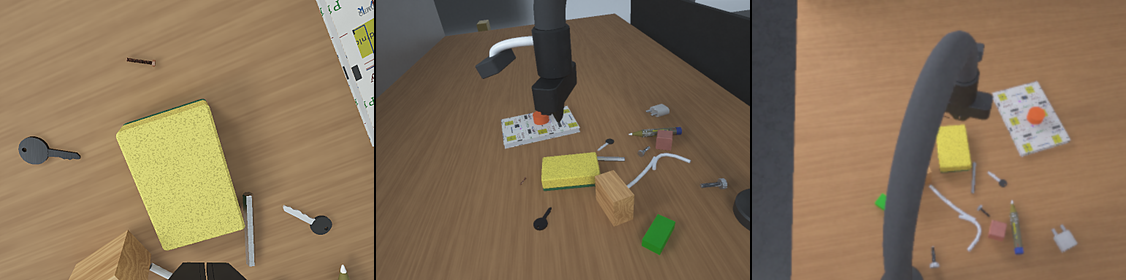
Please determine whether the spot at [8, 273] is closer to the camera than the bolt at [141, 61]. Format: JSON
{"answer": false}
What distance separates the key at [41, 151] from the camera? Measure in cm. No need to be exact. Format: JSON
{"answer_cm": 23}
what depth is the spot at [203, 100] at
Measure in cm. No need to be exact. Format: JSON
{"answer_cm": 22}
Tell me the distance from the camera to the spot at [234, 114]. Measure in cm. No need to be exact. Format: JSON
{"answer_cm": 23}
